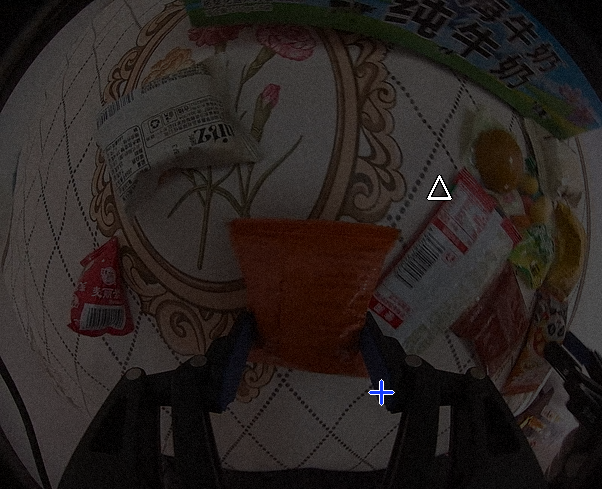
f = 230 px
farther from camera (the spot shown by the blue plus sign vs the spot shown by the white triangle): the spot shown by the white triangle
